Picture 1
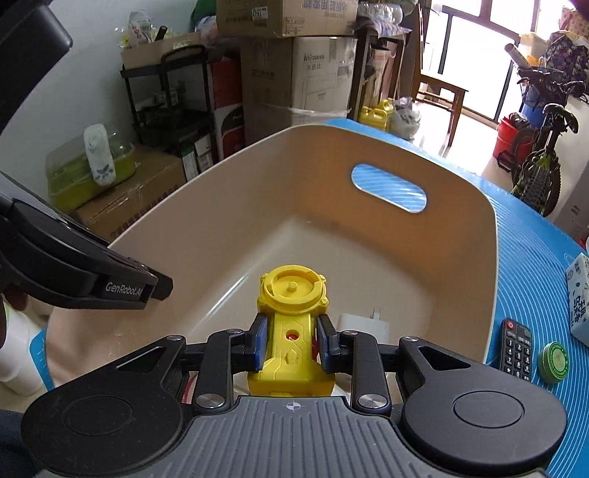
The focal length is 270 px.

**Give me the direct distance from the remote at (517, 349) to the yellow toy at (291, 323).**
They're about 9.8 inches apart.

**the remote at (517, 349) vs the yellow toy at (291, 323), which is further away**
Probably the remote.

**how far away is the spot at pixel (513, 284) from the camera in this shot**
Looks like 10.8 inches.

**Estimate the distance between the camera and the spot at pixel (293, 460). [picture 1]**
1.6 inches or so.

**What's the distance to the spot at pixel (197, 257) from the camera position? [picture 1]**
8.4 inches, roughly.

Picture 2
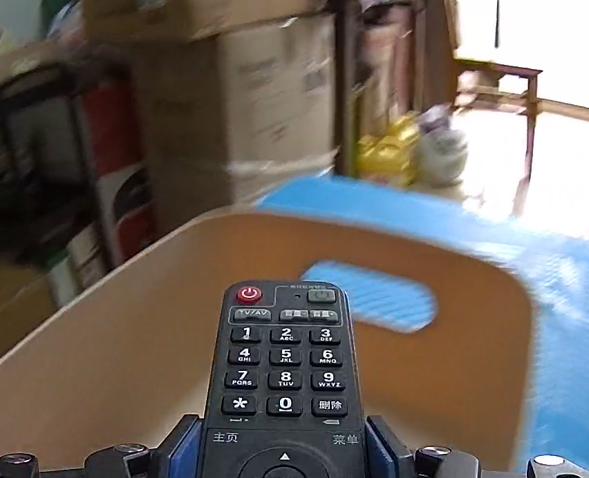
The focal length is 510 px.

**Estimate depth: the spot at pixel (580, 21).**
Its depth is about 97.7 inches.

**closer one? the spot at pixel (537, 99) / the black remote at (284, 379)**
The black remote at (284, 379) is in front.

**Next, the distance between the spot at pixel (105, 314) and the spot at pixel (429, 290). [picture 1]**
roughly 11.1 inches

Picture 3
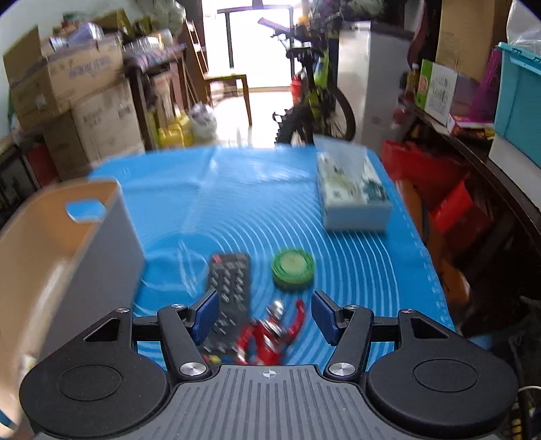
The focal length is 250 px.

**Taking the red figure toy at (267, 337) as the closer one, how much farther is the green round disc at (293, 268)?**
By about 2.6 inches.

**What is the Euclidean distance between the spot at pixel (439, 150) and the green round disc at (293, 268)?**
Around 41.2 inches.

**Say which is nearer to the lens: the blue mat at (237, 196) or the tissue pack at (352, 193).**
The tissue pack is closer to the camera.

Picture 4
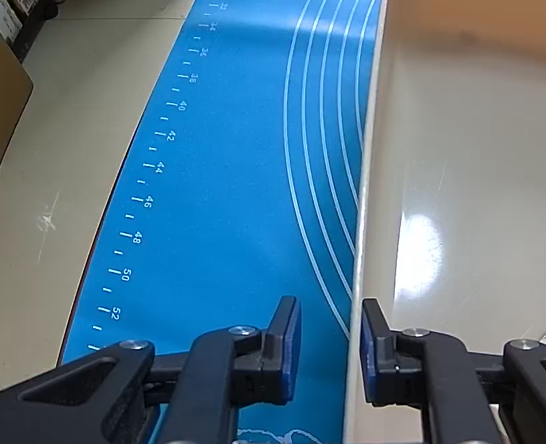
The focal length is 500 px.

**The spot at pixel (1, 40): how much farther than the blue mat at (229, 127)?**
Depth difference is 18.1 inches.

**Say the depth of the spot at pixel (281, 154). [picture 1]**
Approximately 9.6 inches.

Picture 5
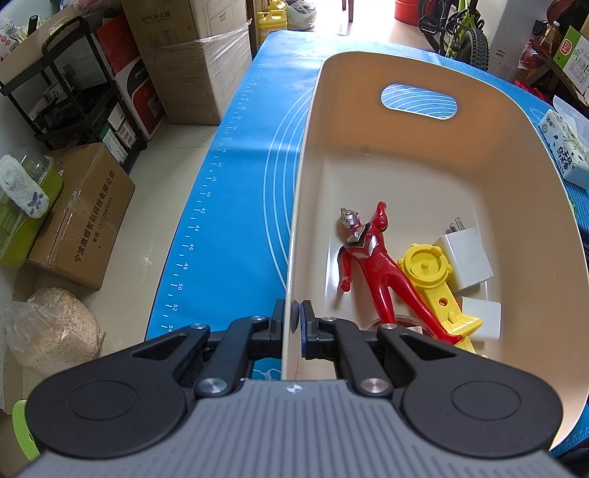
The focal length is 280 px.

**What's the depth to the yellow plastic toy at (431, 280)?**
The camera is 7.5 inches from the yellow plastic toy at (431, 280).

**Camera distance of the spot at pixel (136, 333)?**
About 24.9 inches from the camera.

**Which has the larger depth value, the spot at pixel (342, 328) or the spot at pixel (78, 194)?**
The spot at pixel (78, 194) is the more distant one.

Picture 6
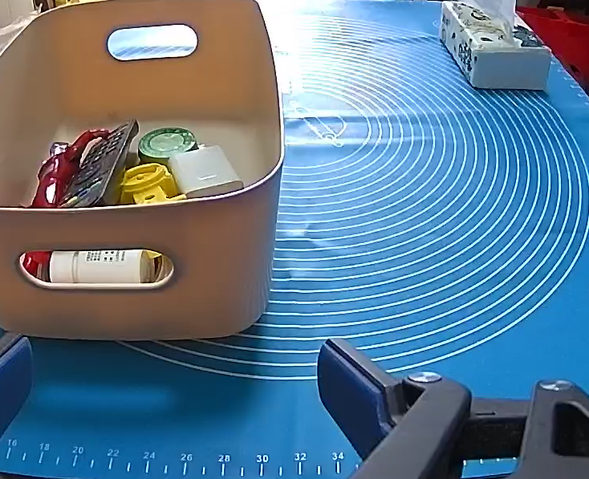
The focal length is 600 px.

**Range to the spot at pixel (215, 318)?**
13.1 inches or so.

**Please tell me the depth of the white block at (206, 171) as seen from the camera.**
Close to 17.0 inches.

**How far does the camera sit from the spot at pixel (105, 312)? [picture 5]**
25.7 inches, roughly.

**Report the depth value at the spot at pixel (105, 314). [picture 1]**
Approximately 5.7 inches.

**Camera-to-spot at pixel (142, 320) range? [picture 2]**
The depth is 10.7 inches.

